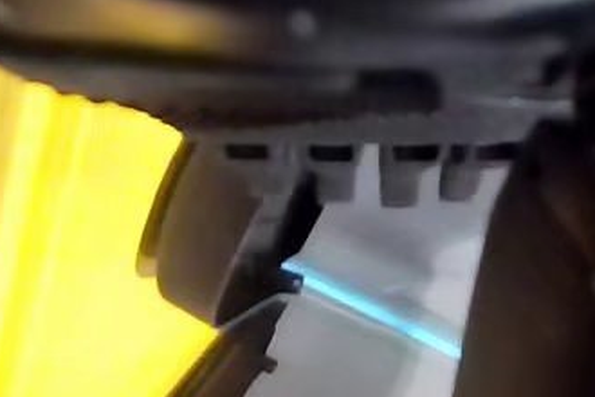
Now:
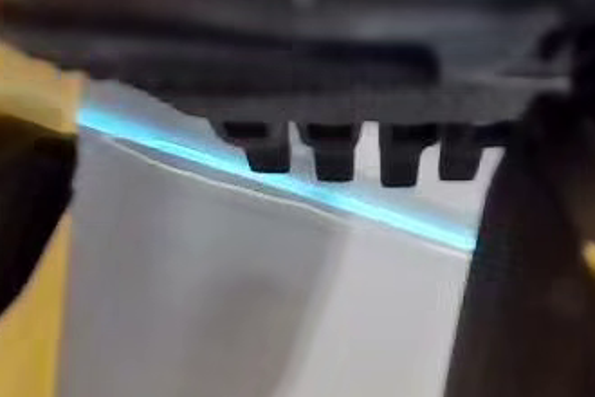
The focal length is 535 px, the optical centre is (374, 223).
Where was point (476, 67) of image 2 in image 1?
on the gripper
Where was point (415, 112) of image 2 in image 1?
on the gripper
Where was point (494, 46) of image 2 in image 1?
on the gripper
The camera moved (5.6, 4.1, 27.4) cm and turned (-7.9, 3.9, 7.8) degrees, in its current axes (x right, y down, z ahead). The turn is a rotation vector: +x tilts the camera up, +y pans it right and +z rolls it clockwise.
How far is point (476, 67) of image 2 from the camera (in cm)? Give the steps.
Same point in image 1: it moves with the camera, so can't triangulate
Depth by eye ≈ 5.2 cm
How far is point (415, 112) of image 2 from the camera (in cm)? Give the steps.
Same point in image 1: it moves with the camera, so can't triangulate
Depth by eye ≈ 7.0 cm
